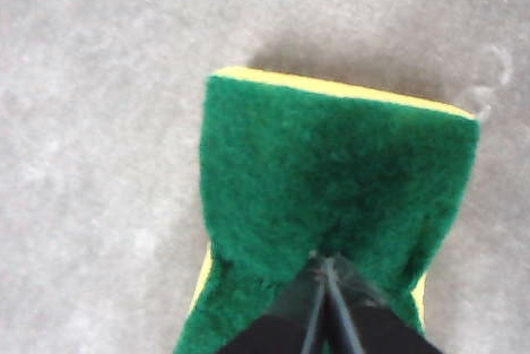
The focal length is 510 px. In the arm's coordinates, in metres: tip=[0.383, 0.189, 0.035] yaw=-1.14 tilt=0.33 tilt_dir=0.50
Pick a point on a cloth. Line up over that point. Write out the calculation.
Cloth: pixel (340, 167)
Going straight down, the gripper lands at: (327, 251)
Offset right in the image ~ 0.003 m
Offset up in the image ~ 0.027 m
Image right, in the arm's axes = (cos(yaw), sin(yaw)) = (cos(-1.14), sin(-1.14)) = (0.418, -0.909)
Image up, in the arm's axes = (-sin(yaw), cos(yaw)) = (0.909, 0.418)
Move = offset right * image right + offset up * image up = 0.003 * (0.418, -0.909) + 0.027 * (0.909, 0.418) = (0.026, 0.009) m
Target = tip + move = (0.383, 0.189) + (0.026, 0.009) = (0.409, 0.198) m
Length of the move = sqrt(0.026**2 + 0.009**2) = 0.028 m
Lined up to begin with (within 0.02 m)? 0.028 >= 0.02, so no
